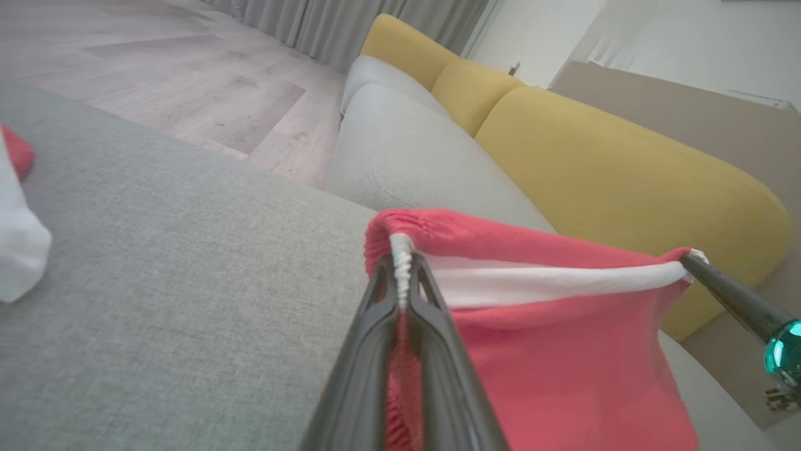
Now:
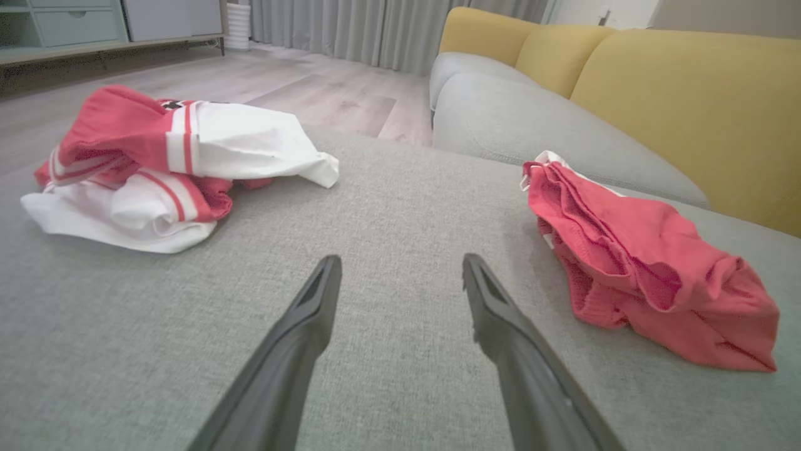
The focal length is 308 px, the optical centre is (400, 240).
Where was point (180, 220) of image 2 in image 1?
out of view
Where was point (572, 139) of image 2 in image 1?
[473, 192]
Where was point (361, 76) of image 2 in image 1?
[270, 52]
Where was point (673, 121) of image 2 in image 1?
[560, 185]
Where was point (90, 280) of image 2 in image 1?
out of view
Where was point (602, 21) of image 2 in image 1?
[512, 71]
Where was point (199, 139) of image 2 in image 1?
out of view
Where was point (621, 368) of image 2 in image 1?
out of view
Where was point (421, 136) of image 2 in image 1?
[324, 139]
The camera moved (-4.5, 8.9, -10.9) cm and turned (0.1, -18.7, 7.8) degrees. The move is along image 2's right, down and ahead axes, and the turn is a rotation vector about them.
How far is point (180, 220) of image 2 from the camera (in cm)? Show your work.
Same point in image 1: out of view, so can't triangulate
Estimated depth ≈ 17.9 cm
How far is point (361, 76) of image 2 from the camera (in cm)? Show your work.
Same point in image 1: (270, 52)
Lens distortion: small
With the camera's turn undone = (270, 52) rotated by (-0.1, 18.7, -7.8) degrees = (356, 80)
Disparity in x = 356 - 361 = -5 px, too small to triangulate
Estimated depth ≈ 268.6 cm
